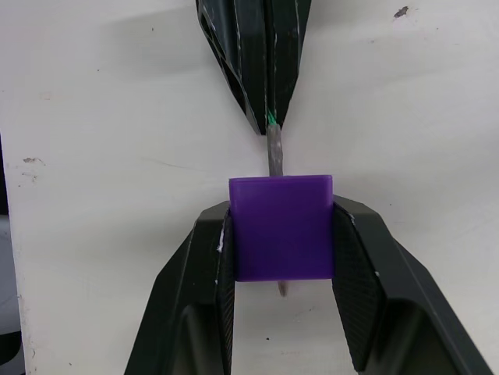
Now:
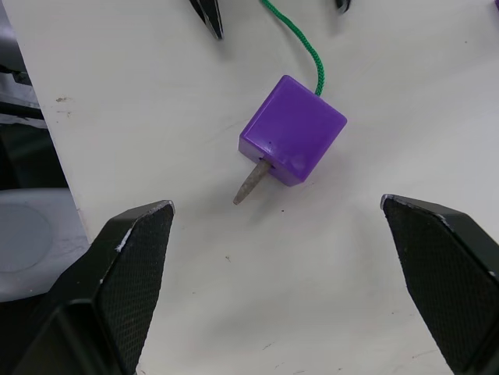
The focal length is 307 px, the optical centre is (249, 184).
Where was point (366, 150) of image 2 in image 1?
hidden
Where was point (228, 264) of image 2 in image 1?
out of view
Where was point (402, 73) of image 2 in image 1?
[438, 189]
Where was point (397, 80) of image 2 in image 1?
[430, 198]
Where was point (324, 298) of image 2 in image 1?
out of view
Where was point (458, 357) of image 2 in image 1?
on the gripper
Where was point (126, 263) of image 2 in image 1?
on the gripper
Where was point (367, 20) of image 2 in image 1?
[405, 120]
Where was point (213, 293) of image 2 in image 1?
out of view
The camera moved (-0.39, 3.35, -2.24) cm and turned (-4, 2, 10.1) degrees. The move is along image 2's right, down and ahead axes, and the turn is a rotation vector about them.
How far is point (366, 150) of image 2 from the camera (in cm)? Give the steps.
Match in image 1: hidden, so can't triangulate
Depth ≈ 13.6 cm
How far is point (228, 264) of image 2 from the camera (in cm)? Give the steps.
Match in image 1: out of view, so can't triangulate
Depth ≈ 12.9 cm
